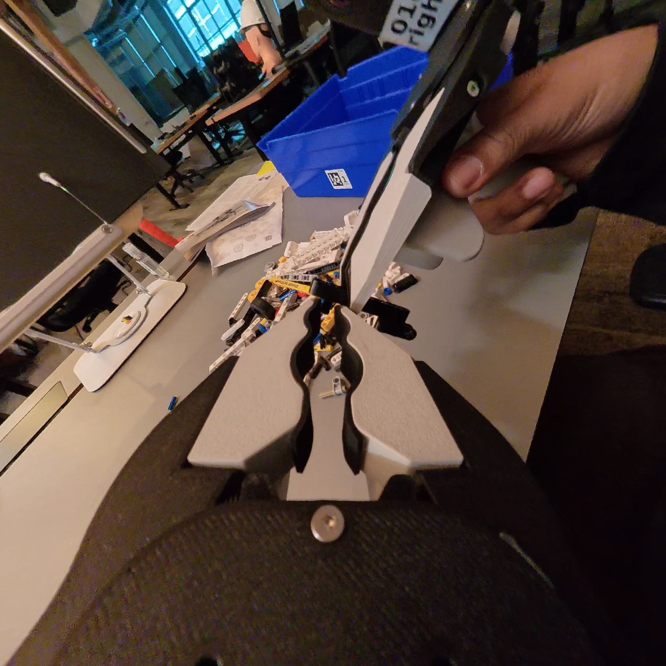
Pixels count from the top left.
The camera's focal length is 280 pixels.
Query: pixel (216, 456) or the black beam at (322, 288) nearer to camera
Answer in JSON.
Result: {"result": "pixel (216, 456)"}
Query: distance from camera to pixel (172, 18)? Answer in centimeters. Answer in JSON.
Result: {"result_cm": 497.9}
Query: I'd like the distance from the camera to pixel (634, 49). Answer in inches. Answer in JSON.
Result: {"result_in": 4.8}
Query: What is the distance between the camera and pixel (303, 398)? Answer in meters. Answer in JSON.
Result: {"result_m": 0.081}
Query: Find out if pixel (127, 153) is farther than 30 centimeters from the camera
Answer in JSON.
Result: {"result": true}
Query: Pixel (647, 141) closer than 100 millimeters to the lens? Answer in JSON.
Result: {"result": false}
